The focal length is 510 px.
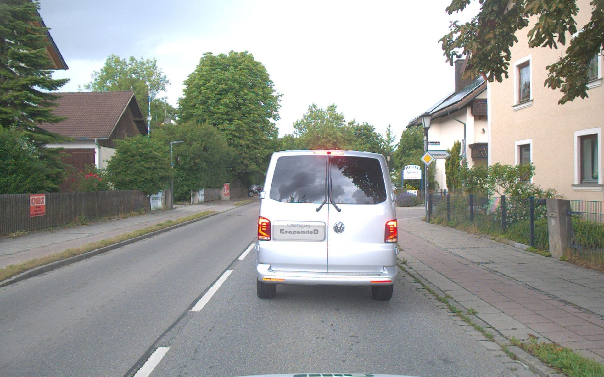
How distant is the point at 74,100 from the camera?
42.9m

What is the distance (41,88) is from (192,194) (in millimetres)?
20386

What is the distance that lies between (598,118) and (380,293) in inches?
443

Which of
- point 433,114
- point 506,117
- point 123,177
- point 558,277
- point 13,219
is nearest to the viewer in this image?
point 558,277

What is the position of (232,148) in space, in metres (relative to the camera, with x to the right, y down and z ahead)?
(-6.46, -3.10, 44.06)

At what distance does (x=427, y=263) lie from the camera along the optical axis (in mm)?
10122

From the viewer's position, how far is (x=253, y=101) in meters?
50.4

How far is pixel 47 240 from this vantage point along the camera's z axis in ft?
43.0

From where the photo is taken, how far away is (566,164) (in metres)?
15.7

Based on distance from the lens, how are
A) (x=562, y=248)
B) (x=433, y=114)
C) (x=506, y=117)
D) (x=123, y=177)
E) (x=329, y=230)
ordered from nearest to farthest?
1. (x=329, y=230)
2. (x=562, y=248)
3. (x=506, y=117)
4. (x=123, y=177)
5. (x=433, y=114)

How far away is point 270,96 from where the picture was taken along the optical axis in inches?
2090

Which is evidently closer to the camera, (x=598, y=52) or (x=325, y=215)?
(x=325, y=215)

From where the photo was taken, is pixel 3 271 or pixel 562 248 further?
pixel 562 248

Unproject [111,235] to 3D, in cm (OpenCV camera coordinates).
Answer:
(-566, 138, 1472)

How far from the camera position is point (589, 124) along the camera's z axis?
14593 mm

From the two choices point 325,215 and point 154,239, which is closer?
point 325,215

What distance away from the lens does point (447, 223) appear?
1811cm

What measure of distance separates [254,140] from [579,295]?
44379 millimetres

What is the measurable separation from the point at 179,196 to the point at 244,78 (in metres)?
17.2

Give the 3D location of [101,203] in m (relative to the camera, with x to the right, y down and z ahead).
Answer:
(-7.81, 0.66, 19.27)

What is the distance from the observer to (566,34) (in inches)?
204

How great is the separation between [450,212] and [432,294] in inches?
440

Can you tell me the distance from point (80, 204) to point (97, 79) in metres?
34.0
